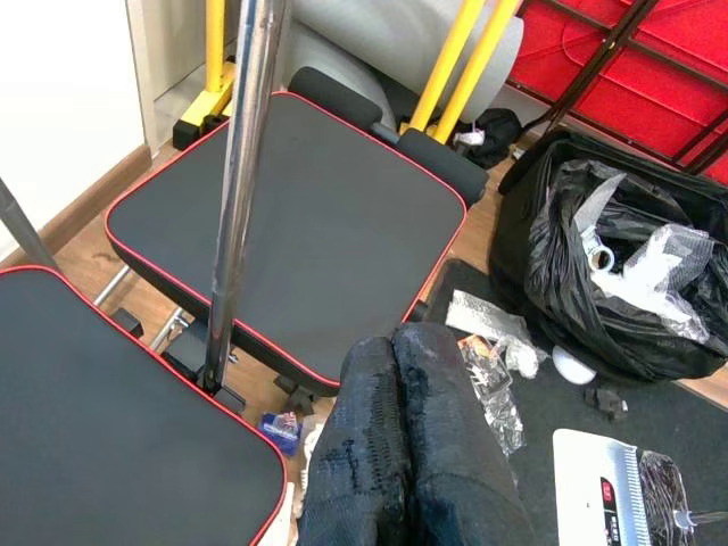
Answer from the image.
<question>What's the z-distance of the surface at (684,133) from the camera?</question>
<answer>The depth is 116.4 cm.</answer>
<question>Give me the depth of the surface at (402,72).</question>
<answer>Around 104.4 cm.</answer>
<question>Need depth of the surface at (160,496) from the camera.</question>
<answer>It's about 28.9 cm away.</answer>
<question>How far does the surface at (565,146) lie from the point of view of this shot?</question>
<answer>Roughly 100.2 cm.</answer>
